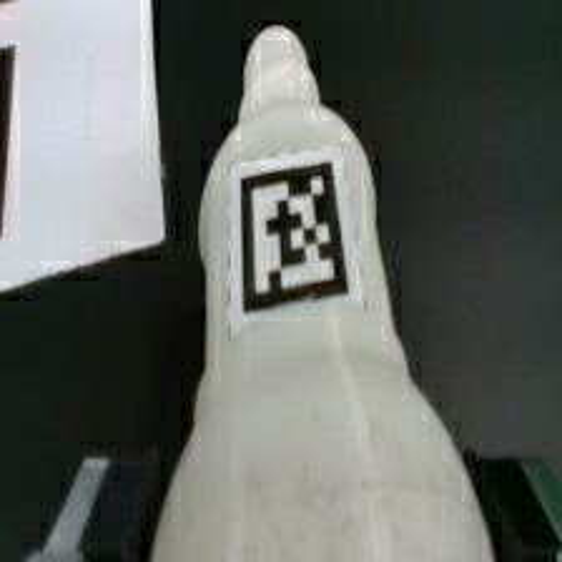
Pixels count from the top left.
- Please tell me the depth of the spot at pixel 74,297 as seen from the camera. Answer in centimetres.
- 11.8 centimetres
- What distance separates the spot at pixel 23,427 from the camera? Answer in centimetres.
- 10.7 centimetres
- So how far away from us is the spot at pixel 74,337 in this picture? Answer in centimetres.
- 11.5 centimetres
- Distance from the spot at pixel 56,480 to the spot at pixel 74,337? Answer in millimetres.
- 23 millimetres
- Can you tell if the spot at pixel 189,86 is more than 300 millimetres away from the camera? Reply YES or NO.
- NO
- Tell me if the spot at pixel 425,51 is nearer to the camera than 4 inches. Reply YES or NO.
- NO
